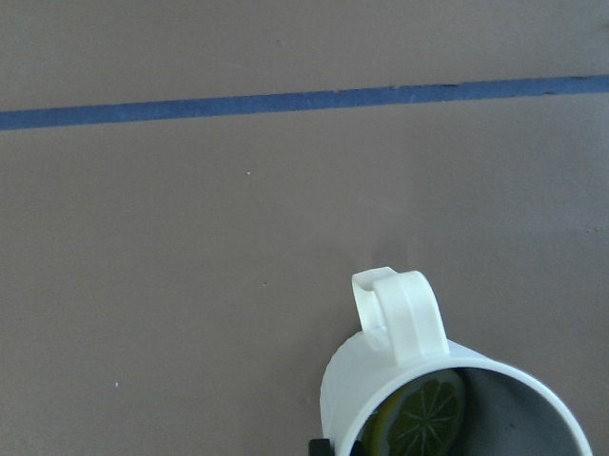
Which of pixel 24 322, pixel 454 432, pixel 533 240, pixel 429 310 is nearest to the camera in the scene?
pixel 429 310

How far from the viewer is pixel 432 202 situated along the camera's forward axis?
23.9 cm

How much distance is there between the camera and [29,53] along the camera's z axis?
0.759 feet

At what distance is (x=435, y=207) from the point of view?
23.9 cm

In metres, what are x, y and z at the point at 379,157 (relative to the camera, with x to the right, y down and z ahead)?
(0.040, -0.040, 0.240)

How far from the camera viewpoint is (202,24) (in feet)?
0.783

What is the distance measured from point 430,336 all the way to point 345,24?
0.580 ft

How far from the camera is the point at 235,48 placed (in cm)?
23.9

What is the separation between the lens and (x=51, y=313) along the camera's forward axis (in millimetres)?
221

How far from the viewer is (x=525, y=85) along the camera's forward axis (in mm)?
249

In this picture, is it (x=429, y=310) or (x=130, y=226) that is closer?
(x=429, y=310)

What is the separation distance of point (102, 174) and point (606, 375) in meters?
0.289

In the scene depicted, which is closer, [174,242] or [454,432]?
[454,432]

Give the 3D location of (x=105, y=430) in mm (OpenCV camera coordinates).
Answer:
(-99, 99, 218)

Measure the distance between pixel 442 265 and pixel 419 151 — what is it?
0.207 ft

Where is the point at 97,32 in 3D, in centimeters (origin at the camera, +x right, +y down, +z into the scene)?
(-11.0, -10.5, 23.5)

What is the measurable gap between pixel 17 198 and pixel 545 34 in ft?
0.989

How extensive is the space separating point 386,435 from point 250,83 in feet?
0.606

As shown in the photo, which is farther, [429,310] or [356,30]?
[356,30]

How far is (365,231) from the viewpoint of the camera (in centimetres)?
23.5

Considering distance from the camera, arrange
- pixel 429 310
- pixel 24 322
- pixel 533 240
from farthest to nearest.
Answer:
pixel 533 240, pixel 24 322, pixel 429 310

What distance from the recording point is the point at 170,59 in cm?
23.6

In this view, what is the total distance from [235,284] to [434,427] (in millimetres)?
114
